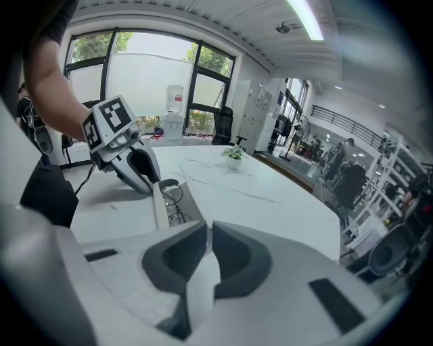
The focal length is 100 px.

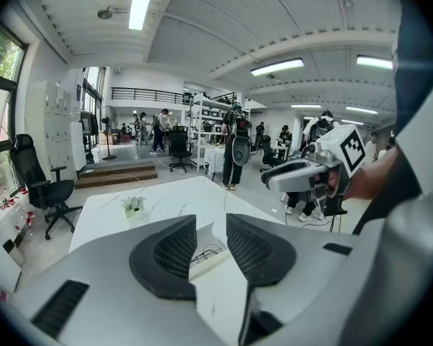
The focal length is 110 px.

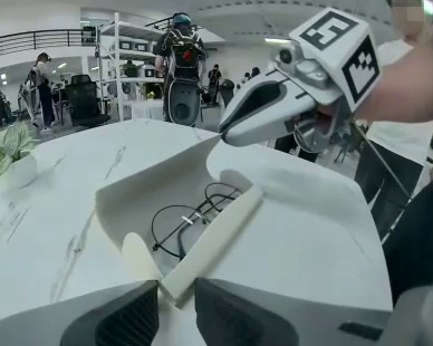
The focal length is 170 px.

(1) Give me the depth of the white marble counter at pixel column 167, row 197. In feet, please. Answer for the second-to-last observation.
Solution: 1.7 feet
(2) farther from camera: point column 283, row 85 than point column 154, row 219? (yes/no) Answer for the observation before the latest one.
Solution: yes
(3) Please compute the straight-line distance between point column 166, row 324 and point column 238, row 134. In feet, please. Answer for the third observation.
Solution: 0.6 feet
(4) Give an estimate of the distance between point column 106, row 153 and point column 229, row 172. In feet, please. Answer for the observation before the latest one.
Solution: 12.4 feet
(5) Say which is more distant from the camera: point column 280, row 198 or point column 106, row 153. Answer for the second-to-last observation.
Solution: point column 106, row 153
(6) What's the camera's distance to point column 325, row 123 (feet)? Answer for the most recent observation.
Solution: 0.6 feet
